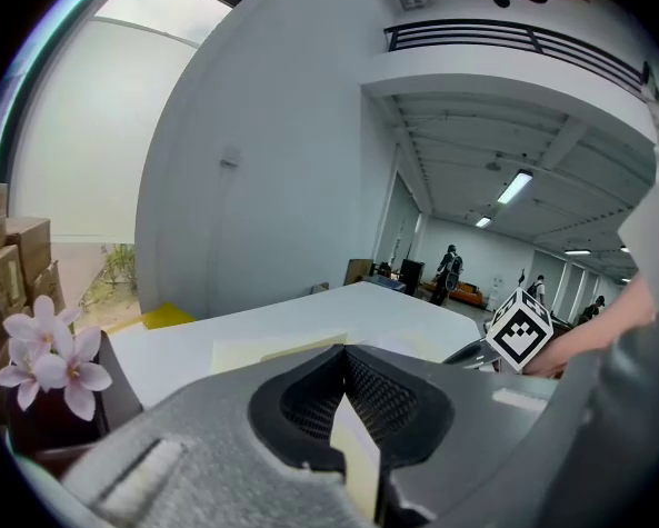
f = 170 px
Can you tell how far the spot at pixel <429, 336> is from the camera?
Answer: 42.8 cm
In terms of distance from the camera, by what margin does the spot at pixel <431, 196> exceed the spot at pixel <350, 306>?
Answer: 330.7 cm
If I'm looking through this camera, how far away is the spot at pixel <192, 208>?
Answer: 62.2 cm
Which of these two is further from the camera: the spot at pixel <211, 266>, the spot at pixel <417, 211>?
Answer: The spot at pixel <417, 211>
